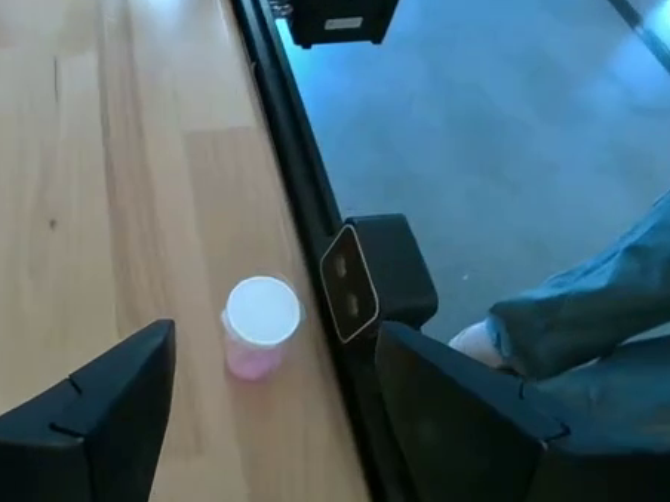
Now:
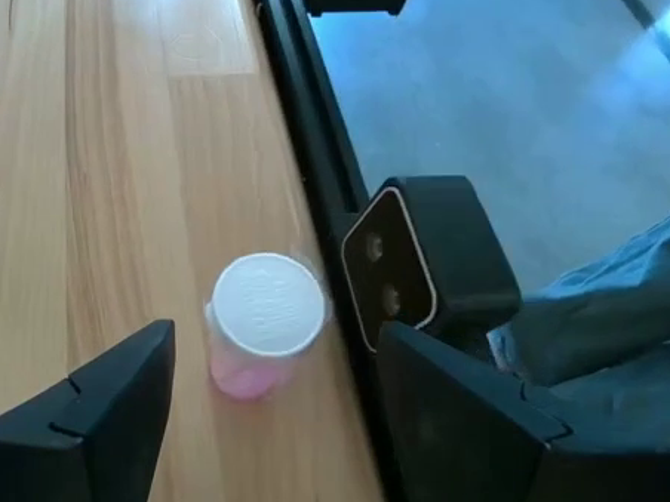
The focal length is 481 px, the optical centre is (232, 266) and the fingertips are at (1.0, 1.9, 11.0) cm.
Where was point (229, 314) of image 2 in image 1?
[236, 319]
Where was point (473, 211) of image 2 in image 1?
[407, 241]
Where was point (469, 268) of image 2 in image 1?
[401, 283]
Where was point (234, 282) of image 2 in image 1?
[240, 297]
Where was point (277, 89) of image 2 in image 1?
[272, 138]
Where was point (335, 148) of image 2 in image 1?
[317, 187]
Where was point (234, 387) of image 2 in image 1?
[243, 370]
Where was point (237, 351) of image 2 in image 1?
[244, 344]
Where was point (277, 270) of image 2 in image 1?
[269, 289]
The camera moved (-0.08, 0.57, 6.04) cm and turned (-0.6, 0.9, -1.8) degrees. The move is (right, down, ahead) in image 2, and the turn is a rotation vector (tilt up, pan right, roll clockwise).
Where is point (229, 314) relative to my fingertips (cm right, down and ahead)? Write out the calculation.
Same point in image 1: (236, 319)
Lens distortion: small
Corrected for the turn = (236, 319) rotated by (0.6, -0.9, 1.8) degrees = (227, 314)
Disparity in x = 227 - 229 = -2 px, too small to triangulate
Depth ~ 11.4 cm
Right of the camera = (x - centre x) * depth / focal length = (229 - 232) * 11.4 / 481 = -0.1 cm
Down from the camera = (y - centre y) * depth / focal length = (314 - 266) * 11.4 / 481 = 1.1 cm
From the fingertips = (right, down, depth) - fingertips = (-0.1, 1.1, 11.4) - (1.0, 1.9, 11.0) = (-1.1, -0.8, 0.4) cm
Between the fingers? maybe
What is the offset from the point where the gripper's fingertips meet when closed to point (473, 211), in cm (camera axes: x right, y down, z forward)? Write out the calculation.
Same point in image 1: (407, 241)
Lens distortion: small
Corrected for the turn = (407, 241) rotated by (0.6, -0.9, 1.8) degrees = (399, 241)
Disparity in x = 399 - 473 = -74 px
Pixels from centre = 399 - 232 = 167 px
Depth = (focal length * move right - pixels from centre * move ahead) / disparity = (481 * (-0.08) - 167 * 6.04) / (-74) = (-38.48 - 1008.68) / (-74) = -1047.16 / (-74) = 14.2 cm
Right of the camera = (x - centre x) * depth / focal length = (473 - 232) * 14.2 / 481 = 7.1 cm
Down from the camera = (y - centre y) * depth / focal length = (211 - 266) * 14.2 / 481 = -1.6 cm
From the fingertips = (right, down, depth) - fingertips = (7.1, -1.6, 14.2) - (1.0, 1.9, 11.0) = (6.1, -3.5, 3.2) cm
Between the fingers? no
